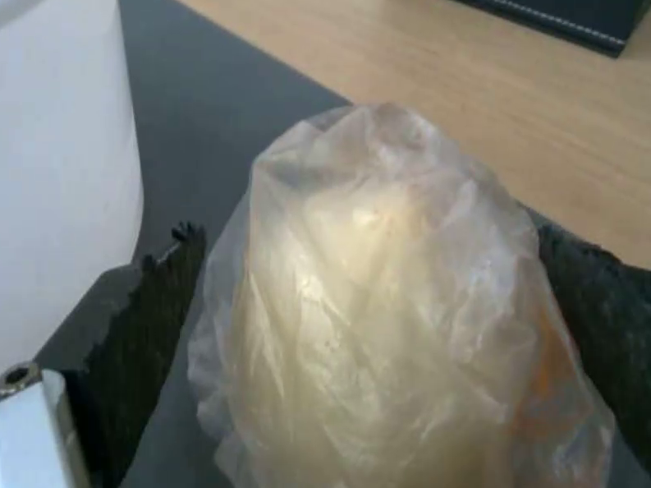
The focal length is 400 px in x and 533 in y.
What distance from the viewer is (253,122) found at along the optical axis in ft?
0.710

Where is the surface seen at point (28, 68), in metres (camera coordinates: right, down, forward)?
(-0.078, -0.035, 0.108)

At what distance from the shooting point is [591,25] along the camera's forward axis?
27.4 cm

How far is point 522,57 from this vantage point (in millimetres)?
257

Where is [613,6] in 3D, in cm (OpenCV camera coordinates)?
(19.4, -12.0, 26.1)

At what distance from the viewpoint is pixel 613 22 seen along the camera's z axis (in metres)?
0.265

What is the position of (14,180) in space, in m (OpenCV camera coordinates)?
(-0.085, -0.013, 0.113)

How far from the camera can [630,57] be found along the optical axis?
0.254m

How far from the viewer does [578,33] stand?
276mm

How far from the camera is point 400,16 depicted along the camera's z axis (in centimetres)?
29.6

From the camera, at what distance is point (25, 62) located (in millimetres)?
107

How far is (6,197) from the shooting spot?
112 mm
